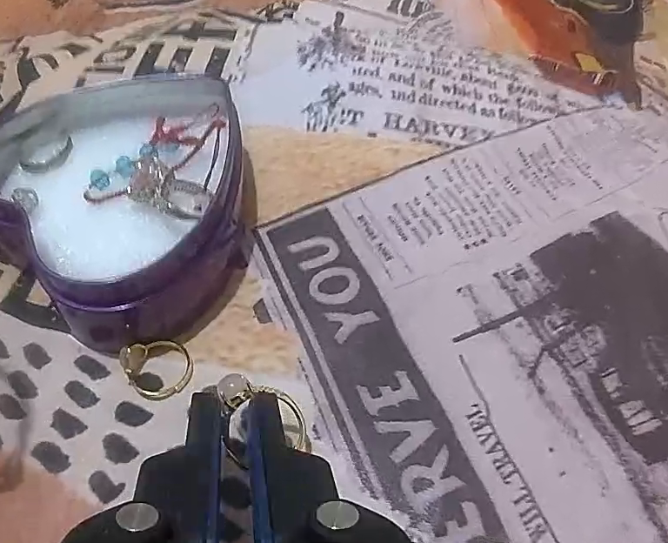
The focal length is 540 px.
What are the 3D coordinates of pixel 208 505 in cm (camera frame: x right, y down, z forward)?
(-2.0, 3.9, 8.2)

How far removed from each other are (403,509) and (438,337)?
5.2cm

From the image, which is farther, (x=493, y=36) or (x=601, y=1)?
(x=601, y=1)

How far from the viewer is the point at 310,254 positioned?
6.93 inches

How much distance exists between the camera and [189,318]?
0.504 feet

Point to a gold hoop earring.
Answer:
(167,371)

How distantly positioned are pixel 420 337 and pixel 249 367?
5.0 centimetres

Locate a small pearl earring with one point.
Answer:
[234, 388]

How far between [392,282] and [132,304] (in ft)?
0.258

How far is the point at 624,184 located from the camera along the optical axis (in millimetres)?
204

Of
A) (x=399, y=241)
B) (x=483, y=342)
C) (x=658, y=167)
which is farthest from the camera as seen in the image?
(x=658, y=167)

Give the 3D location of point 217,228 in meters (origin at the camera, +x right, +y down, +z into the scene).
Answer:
(-0.033, -0.013, 0.153)

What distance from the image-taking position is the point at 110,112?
0.184 metres

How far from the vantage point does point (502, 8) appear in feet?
1.499

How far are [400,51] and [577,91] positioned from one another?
0.094 m

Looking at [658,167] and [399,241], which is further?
[658,167]

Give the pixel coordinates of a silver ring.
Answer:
(47, 153)

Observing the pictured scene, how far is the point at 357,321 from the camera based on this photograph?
0.519 feet

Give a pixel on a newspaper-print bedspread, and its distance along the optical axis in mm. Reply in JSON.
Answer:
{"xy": [545, 271], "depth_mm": 173}

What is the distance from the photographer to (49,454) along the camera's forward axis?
0.126 metres

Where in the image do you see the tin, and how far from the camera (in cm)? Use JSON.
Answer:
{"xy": [145, 297], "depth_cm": 13.8}

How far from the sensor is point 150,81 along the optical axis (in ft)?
0.610
